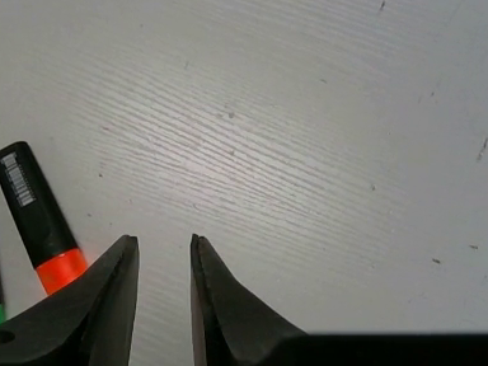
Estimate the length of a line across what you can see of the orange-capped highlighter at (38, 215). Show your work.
True size: about 2.6 cm
Edge pixels: (16, 226), (59, 206)
Apparent size = sqrt((59 - 16)^2 + (226 - 206)^2) = 47 px
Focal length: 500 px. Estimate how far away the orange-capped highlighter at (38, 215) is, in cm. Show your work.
Depth = focal length * true size / apparent size = 500 * 2.6 / 47 = 27.7 cm
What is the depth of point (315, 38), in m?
0.30
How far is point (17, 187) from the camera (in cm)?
28.5
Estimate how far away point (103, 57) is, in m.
0.31
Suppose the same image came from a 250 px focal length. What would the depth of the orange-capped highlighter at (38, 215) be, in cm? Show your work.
Depth = focal length * true size / apparent size = 250 * 2.6 / 47 = 13.8 cm
